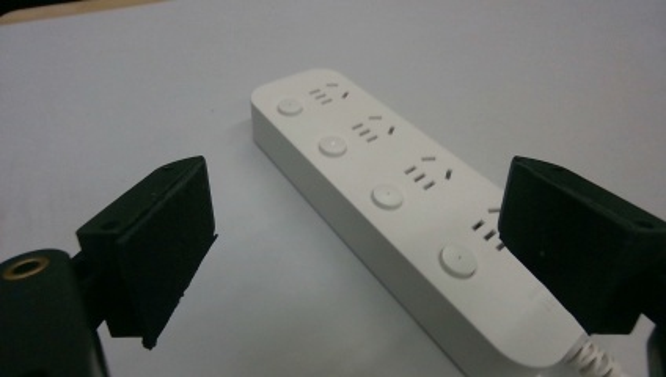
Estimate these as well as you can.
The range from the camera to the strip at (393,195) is 159 mm.
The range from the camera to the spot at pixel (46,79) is 269 mm.
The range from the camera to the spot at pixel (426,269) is 136 mm.
